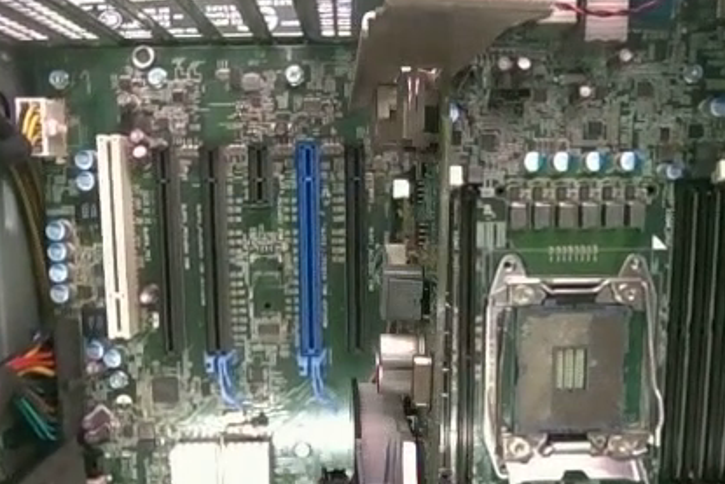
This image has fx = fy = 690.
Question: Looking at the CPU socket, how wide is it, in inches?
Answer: 3.0

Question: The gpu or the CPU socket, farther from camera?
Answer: CPU socket

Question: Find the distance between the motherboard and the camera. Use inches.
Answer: 11.4

